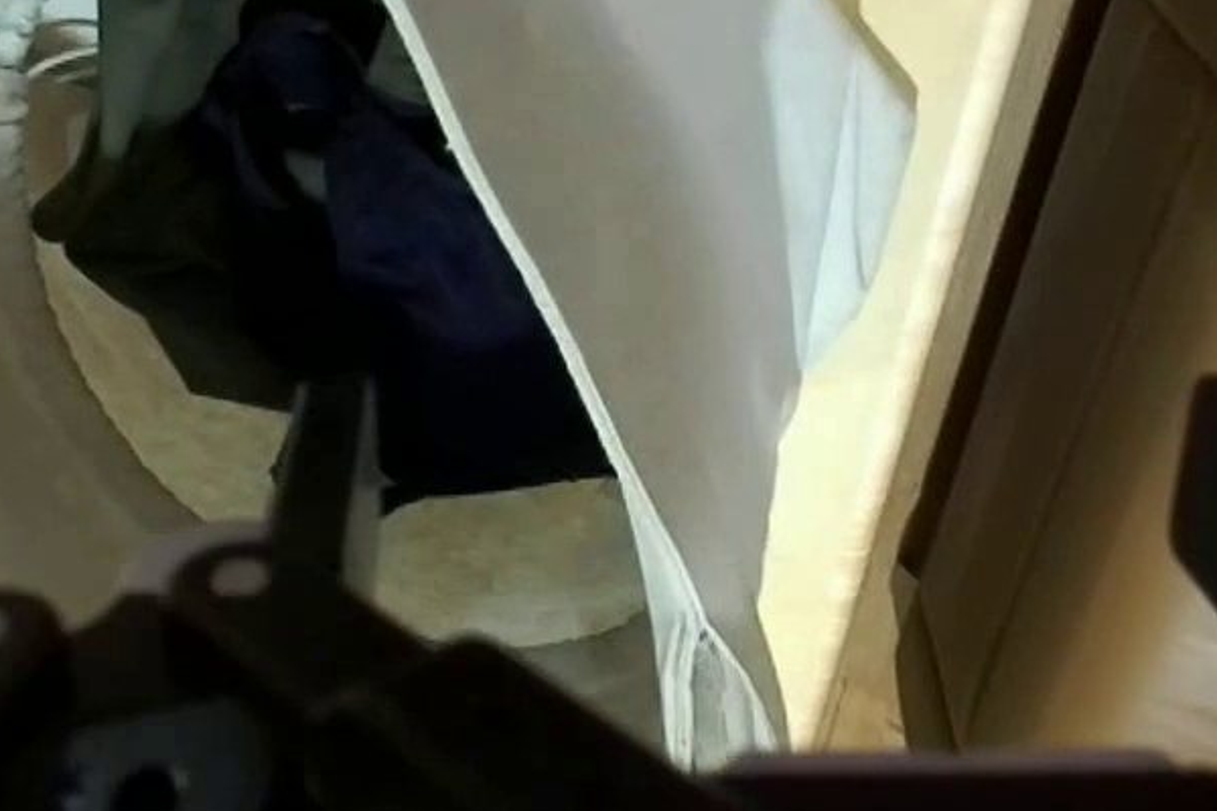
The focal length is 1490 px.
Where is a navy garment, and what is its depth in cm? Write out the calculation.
Location: (378, 274)
Endpoints: (241, 41), (484, 491)
Span in the image = sqrt((484 - 241)^2 + (491 - 41)^2) = 511 px
Actual span: about 24.2 cm
Depth = focal length * actual span / span in the image = 1490 * 24.2 / 511 = 70.6 cm
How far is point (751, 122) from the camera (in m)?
0.604
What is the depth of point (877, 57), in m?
0.728
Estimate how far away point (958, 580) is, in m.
1.268
